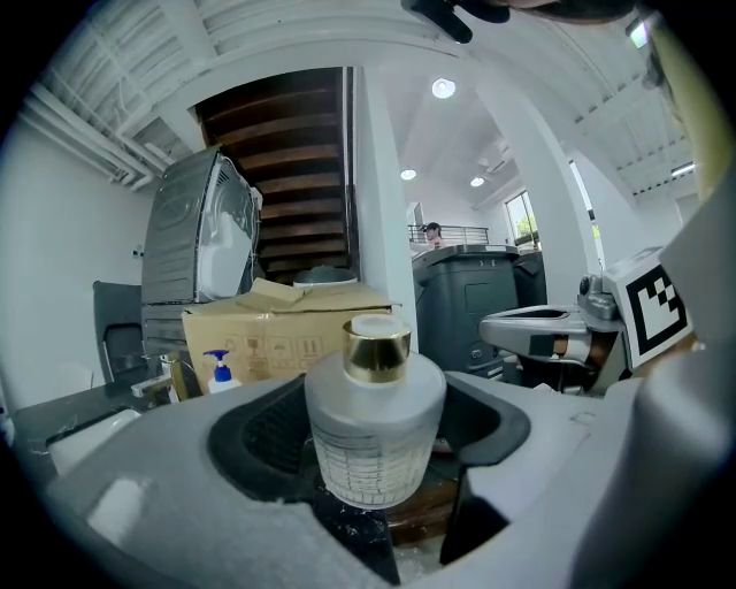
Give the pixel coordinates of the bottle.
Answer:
(375, 414)

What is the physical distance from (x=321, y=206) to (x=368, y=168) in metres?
1.079

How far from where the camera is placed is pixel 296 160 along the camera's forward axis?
124.7 centimetres

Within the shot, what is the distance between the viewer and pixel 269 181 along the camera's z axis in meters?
1.406

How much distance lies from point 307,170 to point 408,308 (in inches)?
64.41

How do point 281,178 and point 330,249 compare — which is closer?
point 281,178

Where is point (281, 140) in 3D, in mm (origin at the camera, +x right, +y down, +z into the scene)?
(-783, -1315, 1125)

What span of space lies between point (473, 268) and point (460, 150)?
19.469ft

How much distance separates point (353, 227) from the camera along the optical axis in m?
1.947

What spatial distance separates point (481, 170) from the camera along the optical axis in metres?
4.879

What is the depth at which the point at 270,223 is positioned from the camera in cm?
177.5

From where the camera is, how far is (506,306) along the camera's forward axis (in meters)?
0.722

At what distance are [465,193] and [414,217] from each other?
2.498 metres

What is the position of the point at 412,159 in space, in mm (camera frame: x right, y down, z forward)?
(1298, -4213, 4656)

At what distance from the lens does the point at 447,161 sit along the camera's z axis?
15.341 feet

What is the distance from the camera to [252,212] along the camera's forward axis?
98.4cm

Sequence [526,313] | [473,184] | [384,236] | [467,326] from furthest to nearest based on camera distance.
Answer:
[473,184] → [467,326] → [384,236] → [526,313]

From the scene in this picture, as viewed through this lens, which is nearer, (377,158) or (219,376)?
(219,376)
